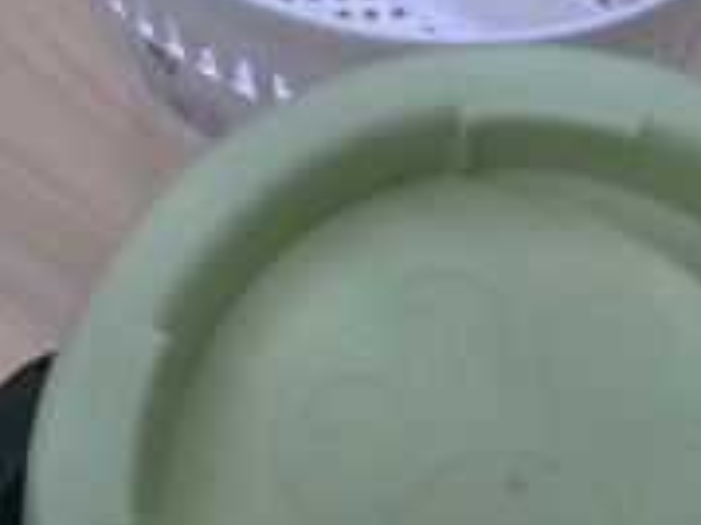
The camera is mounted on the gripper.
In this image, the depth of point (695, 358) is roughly 7.4 cm.
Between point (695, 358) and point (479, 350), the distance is 1.9 cm.
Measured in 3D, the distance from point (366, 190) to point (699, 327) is 3.3 cm.
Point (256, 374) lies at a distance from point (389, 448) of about 1.4 cm.
